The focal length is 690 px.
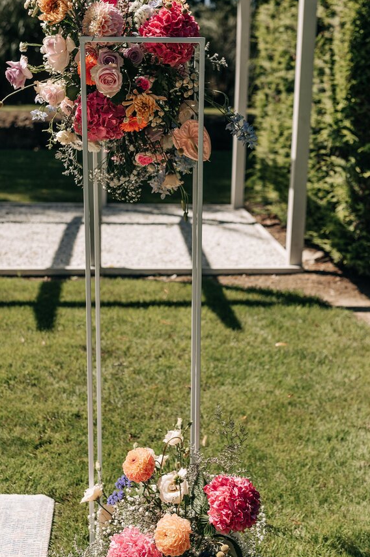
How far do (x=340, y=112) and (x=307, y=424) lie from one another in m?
3.29

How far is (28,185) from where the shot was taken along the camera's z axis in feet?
31.9

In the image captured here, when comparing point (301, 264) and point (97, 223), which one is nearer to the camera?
point (97, 223)

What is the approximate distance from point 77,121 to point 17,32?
13.0m

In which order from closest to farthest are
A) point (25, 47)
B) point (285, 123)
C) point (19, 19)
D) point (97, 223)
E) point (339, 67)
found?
point (25, 47) → point (97, 223) → point (339, 67) → point (285, 123) → point (19, 19)

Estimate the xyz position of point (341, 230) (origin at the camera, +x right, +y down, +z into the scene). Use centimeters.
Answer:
(138, -42, 620)

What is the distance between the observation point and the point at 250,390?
4.16m

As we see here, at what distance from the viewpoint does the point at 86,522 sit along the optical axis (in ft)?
9.80

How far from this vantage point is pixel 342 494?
327cm

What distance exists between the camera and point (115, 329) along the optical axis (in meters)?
4.95

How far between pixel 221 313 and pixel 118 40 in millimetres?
3315

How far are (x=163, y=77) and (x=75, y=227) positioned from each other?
5.29 metres

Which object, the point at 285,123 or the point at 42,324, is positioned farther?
the point at 285,123

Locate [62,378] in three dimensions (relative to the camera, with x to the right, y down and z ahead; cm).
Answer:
(-74, 61, 421)

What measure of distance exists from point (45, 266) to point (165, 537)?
4.17m

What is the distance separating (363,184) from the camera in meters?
5.90

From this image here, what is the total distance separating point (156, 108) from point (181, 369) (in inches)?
93.4

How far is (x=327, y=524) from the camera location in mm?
3041

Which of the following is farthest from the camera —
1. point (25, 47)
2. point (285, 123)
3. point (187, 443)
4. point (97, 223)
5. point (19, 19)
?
point (19, 19)

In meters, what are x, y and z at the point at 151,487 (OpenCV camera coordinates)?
(-0.13, 0.78, 2.62)

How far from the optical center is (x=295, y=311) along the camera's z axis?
5420 millimetres

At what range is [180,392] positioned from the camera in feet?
13.4
